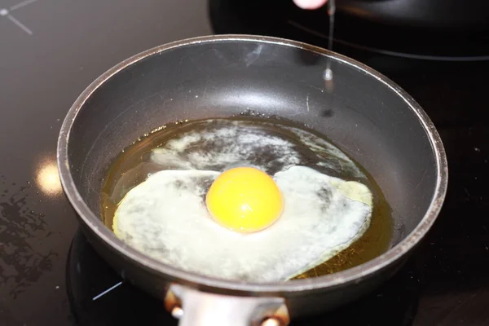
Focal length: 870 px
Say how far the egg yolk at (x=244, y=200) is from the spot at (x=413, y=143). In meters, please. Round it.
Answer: 0.10 metres.
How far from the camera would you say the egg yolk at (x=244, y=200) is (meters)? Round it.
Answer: 0.45 metres.
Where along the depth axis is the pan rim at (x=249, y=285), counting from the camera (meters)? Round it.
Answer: 0.37 metres.
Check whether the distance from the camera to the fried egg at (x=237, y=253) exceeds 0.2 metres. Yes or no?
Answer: Yes.
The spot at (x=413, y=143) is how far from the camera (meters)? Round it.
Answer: 0.47 metres.
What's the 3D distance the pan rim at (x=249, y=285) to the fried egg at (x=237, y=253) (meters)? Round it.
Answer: 0.07 metres.
